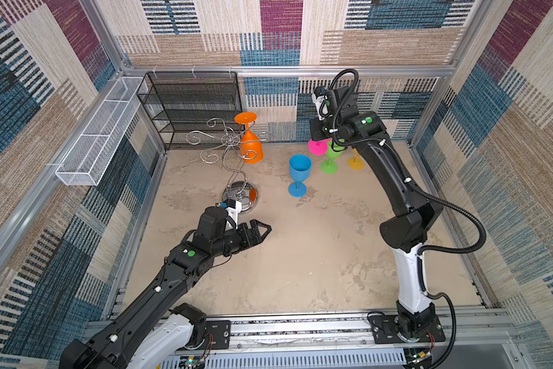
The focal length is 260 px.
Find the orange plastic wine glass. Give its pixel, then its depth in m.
(251, 149), 0.936 m
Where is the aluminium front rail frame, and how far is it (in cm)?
(336, 342), 73.7 cm
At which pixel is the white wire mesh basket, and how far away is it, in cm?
(88, 161), 71.8 cm
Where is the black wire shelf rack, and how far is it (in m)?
(187, 110), 1.122 m
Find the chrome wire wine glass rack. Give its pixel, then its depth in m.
(231, 142), 0.797 m
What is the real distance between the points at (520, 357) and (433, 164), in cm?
68.6
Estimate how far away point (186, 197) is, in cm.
105.2
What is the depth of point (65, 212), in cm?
69.8
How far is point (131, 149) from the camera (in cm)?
101.9
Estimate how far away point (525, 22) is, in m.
0.705
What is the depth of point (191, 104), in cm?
110.4
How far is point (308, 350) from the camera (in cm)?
73.1
